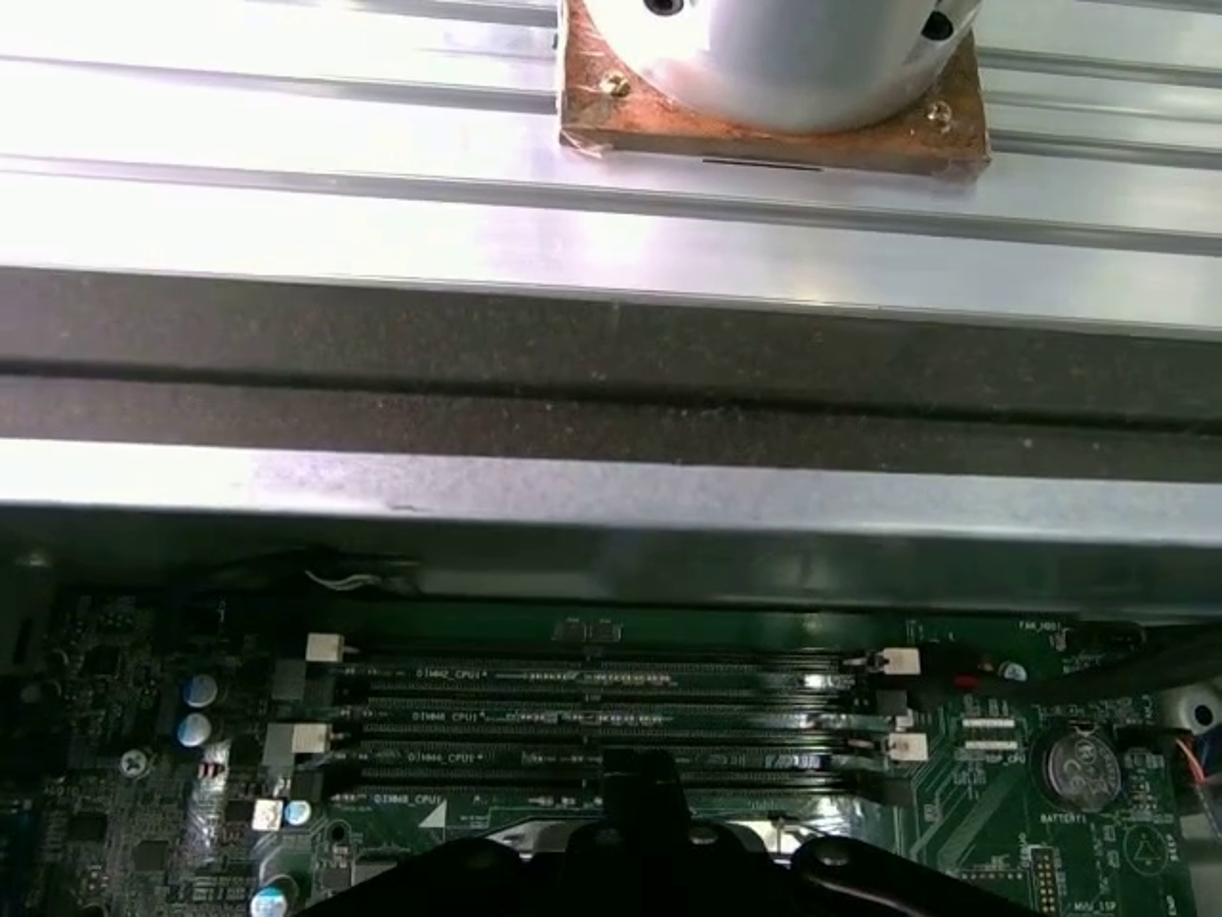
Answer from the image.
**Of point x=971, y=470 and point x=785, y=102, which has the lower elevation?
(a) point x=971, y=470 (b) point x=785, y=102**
(b) point x=785, y=102

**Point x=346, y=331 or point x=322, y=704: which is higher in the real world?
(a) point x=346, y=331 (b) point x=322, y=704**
(a) point x=346, y=331

